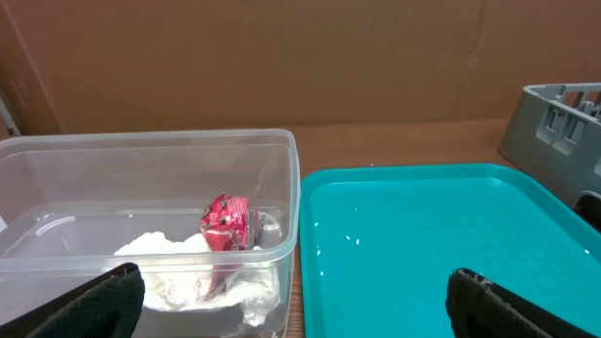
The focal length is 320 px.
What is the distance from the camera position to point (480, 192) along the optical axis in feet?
1.34

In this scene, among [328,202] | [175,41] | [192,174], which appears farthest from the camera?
[175,41]

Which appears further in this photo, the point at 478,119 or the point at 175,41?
the point at 478,119

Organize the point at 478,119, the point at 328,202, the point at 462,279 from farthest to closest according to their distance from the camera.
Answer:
1. the point at 478,119
2. the point at 328,202
3. the point at 462,279

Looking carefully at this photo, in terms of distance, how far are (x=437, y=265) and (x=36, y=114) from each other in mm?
730

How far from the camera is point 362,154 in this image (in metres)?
0.51

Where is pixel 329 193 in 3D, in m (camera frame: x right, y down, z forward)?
(0.038, 0.032, 0.414)

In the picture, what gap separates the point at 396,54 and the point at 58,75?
0.60 m

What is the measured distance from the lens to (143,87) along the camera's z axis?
57.4cm

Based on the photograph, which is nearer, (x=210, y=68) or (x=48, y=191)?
(x=48, y=191)

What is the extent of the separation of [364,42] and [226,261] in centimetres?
46.9

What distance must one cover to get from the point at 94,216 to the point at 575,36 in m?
0.80

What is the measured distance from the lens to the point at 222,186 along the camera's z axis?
0.38m

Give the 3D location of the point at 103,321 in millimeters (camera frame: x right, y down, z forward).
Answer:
(-48, 37, 76)

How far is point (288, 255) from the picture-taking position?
0.20 metres

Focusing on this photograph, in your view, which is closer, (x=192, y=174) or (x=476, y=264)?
(x=476, y=264)

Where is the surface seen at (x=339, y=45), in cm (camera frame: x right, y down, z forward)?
(6.7, -21.1, 54.3)

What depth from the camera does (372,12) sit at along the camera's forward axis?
0.52m

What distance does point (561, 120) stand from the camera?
1.306 ft

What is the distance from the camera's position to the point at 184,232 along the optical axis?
0.35 m

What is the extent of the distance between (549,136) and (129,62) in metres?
0.65

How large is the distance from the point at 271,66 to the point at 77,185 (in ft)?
1.13

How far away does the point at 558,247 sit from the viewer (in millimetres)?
325
